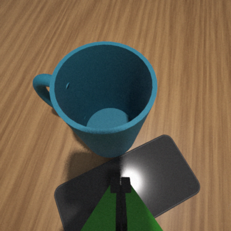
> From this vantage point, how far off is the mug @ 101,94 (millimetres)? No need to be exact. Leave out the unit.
173
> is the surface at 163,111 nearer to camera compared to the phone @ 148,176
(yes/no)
no
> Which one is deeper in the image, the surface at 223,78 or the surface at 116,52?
surface at 223,78
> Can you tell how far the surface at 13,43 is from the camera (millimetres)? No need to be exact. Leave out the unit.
257
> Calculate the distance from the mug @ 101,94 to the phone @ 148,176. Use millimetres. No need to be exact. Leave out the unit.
104
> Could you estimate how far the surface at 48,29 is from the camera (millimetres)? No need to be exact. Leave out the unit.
268
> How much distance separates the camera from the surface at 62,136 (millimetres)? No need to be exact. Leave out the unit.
200
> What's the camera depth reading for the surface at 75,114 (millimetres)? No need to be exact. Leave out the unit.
147
